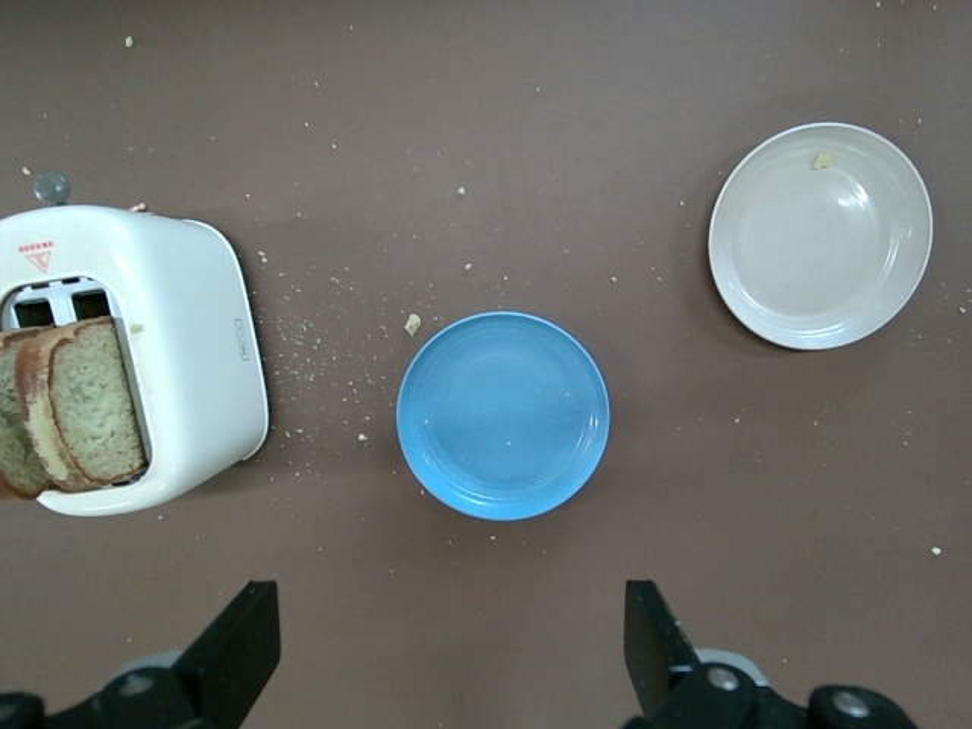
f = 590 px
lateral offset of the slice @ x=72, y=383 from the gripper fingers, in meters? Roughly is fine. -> 0.25 m left.
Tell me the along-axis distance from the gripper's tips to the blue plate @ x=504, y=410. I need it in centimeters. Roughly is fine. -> 40 cm.
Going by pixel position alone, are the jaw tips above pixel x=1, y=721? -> Yes.
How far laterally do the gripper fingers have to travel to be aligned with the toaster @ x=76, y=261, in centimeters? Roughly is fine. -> 27 cm left.
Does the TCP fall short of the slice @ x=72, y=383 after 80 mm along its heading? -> Yes.
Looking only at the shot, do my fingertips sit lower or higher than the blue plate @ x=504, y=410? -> Lower.
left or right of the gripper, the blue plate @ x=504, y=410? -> Right.
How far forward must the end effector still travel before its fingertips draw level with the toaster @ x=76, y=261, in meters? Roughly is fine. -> 0.25 m.
